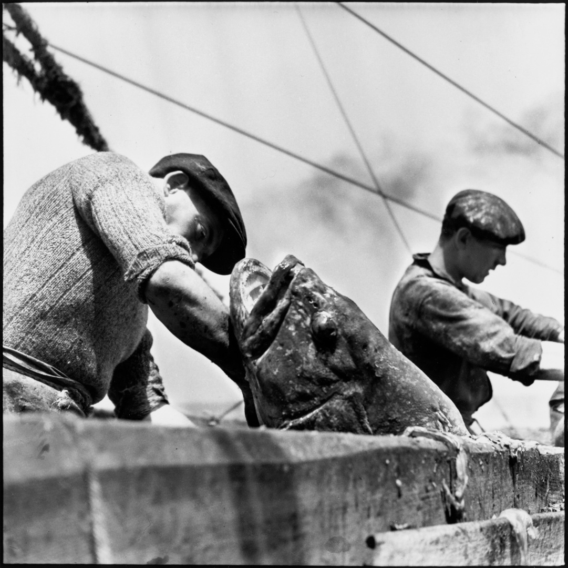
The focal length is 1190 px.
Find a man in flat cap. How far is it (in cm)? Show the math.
Pixel: (114, 284)
Edge pixels: (46, 408), (191, 154)
Size in the image = √((191 − 46)² + (408 − 154)²) = 292 px
Physical size ≈ 76.0 cm
Distance from the camera = focal length × physical size ÷ size in the image = 1190 × 76.0 ÷ 292 = 309.7 cm
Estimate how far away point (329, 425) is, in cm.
284.0
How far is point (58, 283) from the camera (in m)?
3.057
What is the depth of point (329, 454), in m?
2.366
